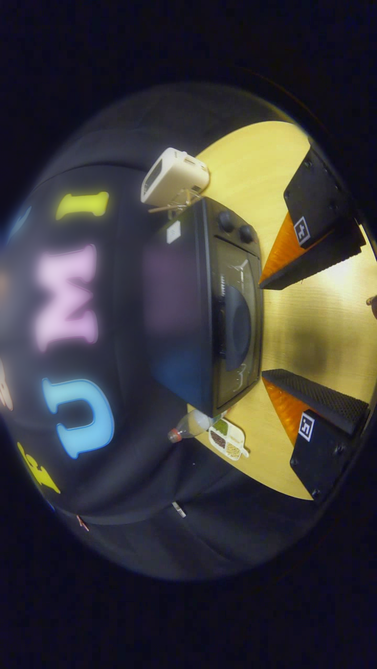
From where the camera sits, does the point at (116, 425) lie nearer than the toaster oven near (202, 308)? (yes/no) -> No.
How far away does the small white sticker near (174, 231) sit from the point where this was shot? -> Approx. 26.2 cm.
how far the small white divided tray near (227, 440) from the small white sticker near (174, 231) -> Approx. 63.6 cm.
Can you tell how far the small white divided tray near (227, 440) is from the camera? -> Approx. 48.8 cm.
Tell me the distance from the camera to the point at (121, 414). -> Approx. 56.5 cm.
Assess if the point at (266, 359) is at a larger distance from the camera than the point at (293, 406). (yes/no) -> Yes.
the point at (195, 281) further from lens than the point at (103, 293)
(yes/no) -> No.
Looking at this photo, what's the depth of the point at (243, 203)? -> Approx. 32.3 cm.
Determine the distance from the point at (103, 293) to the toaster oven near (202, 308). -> Approx. 50.3 cm.
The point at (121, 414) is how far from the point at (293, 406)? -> Approx. 69.1 cm.
